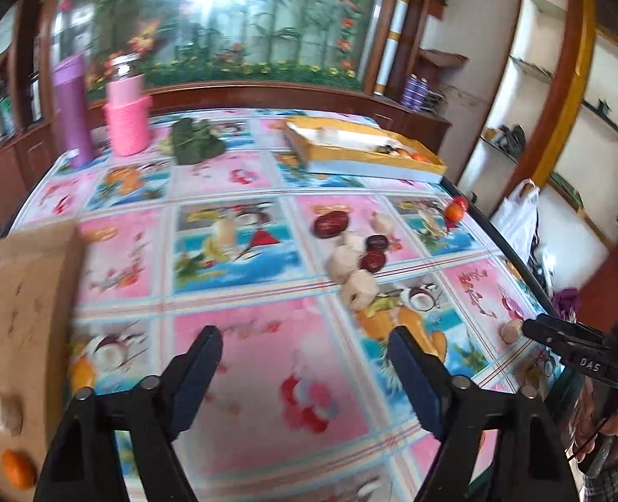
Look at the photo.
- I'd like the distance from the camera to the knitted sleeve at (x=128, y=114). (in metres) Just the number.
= 0.309
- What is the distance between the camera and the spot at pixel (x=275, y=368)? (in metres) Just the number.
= 0.174
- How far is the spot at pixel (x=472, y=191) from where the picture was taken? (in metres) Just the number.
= 1.299
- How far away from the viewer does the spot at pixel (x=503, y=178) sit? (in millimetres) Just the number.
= 1066
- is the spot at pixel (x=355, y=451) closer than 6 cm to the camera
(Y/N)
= N
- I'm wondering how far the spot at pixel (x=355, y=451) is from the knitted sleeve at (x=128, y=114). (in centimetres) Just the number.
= 52.7
